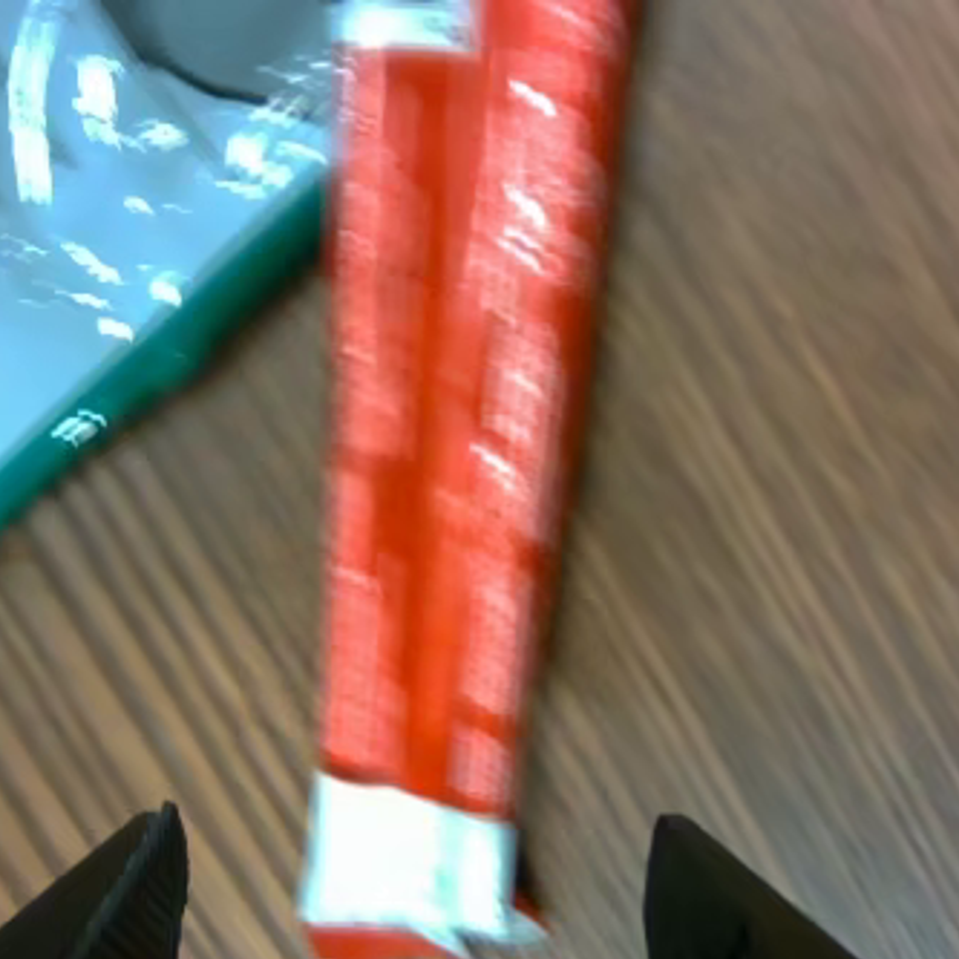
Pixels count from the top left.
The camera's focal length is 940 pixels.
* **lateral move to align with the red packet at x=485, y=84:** Right by 8 mm.
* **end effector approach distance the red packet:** 39 mm.
